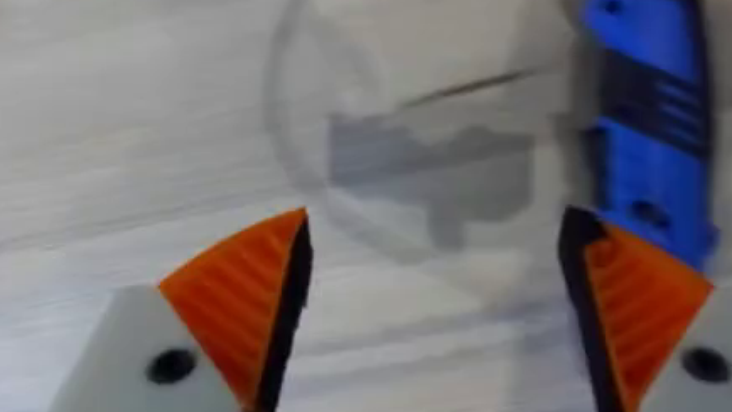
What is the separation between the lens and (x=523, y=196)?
282 mm

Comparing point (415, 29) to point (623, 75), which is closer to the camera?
point (623, 75)

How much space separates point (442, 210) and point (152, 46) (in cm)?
14.9

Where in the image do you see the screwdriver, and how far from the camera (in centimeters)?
(650, 108), 22.7 centimeters

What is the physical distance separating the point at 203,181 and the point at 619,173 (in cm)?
18.8

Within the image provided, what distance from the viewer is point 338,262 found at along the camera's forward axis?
30.5 cm

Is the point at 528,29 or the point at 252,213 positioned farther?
the point at 252,213

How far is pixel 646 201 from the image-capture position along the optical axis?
9.34 inches

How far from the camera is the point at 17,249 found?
325 millimetres

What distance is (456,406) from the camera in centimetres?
32.5

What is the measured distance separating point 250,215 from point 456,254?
0.10 meters

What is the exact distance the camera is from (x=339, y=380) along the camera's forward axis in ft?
1.08

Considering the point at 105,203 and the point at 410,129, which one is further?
the point at 105,203

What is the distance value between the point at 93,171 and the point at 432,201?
16.1 centimetres

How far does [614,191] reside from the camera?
241mm

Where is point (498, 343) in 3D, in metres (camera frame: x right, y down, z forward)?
(0.067, 0.070, 0.309)

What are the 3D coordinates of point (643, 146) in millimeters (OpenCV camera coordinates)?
(108, -23, 232)

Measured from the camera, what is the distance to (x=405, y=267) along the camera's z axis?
0.30 m
